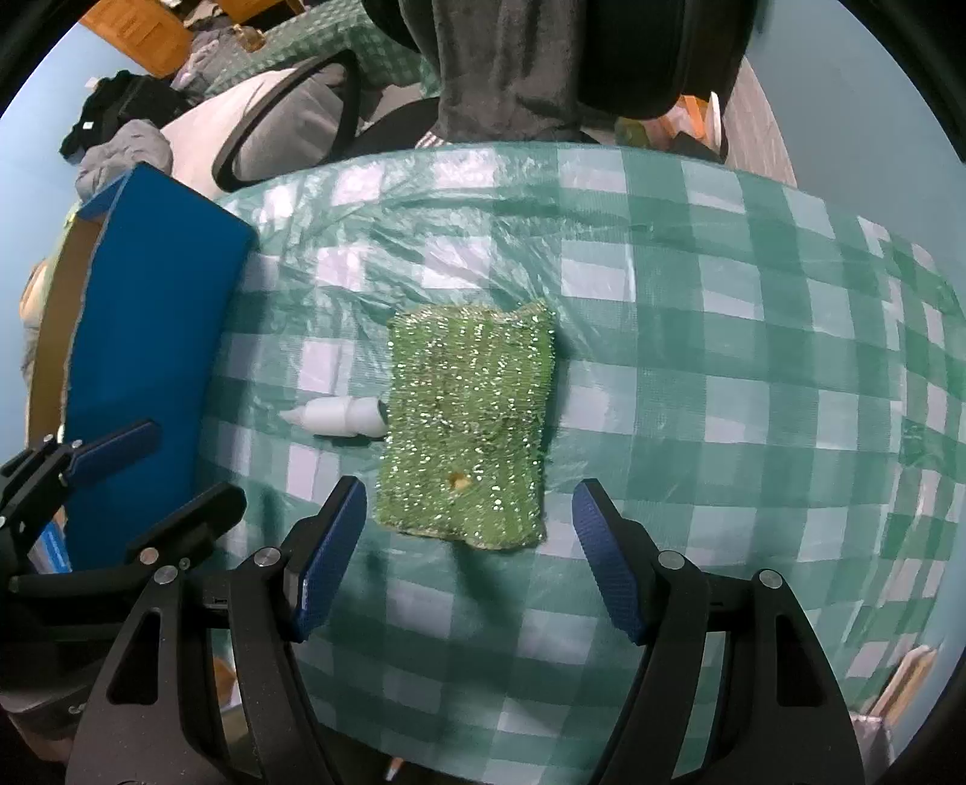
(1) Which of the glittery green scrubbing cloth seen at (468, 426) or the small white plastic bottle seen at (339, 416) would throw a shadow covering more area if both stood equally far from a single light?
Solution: the glittery green scrubbing cloth
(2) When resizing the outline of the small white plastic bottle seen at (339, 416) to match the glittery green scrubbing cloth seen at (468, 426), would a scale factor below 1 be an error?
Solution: yes
